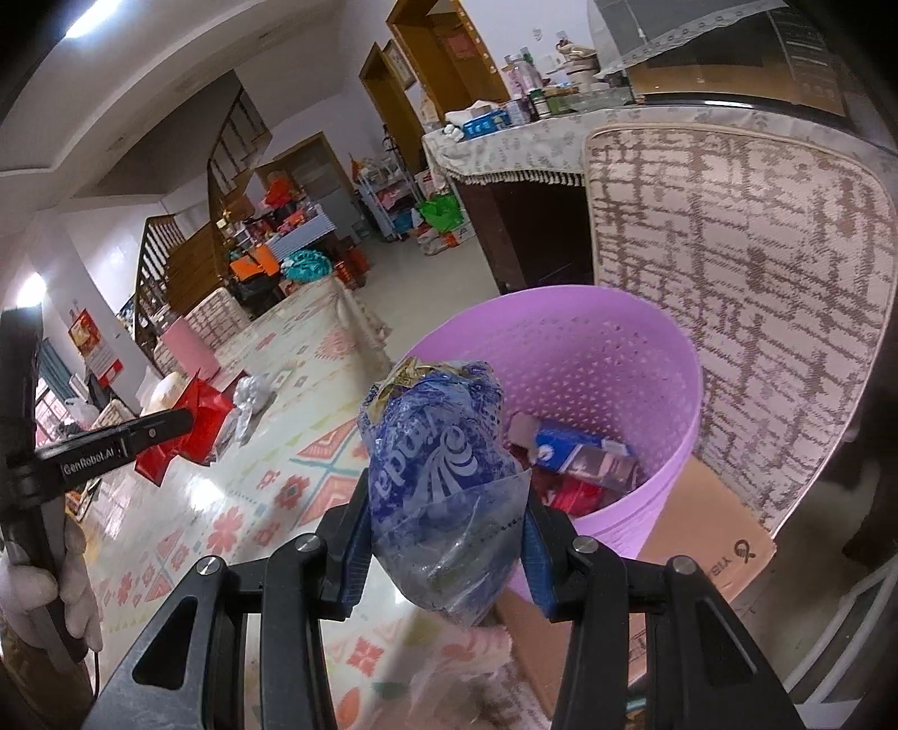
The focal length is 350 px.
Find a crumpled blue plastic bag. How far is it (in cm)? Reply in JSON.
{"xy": [443, 478], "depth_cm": 9.3}
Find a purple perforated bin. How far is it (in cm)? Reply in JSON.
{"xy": [606, 359], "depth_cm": 27.2}
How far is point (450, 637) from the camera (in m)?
0.147
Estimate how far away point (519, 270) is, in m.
1.510
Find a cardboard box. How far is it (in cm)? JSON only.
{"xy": [701, 533], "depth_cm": 27.9}
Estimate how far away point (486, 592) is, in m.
0.089
